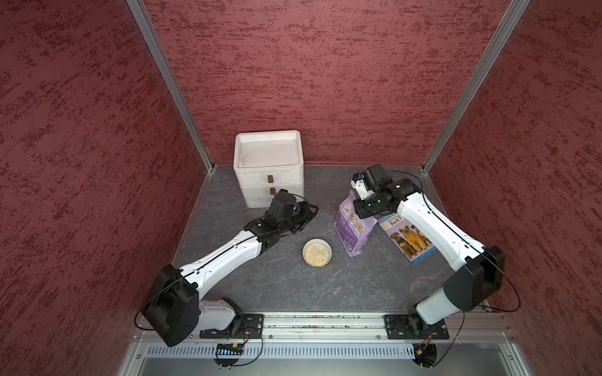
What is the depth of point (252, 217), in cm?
102.8
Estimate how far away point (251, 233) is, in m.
0.570
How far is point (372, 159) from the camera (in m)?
1.243
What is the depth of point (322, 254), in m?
0.863
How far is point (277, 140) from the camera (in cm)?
98.3
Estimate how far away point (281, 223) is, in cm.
64.9
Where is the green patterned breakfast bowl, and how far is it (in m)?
(316, 252), 0.866 m
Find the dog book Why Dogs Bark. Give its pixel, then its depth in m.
(409, 245), 0.926 m
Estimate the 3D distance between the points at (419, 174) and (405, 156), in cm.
12.3
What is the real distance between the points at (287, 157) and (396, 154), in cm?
62.7
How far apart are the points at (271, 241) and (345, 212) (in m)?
0.380
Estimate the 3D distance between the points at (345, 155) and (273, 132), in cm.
44.0
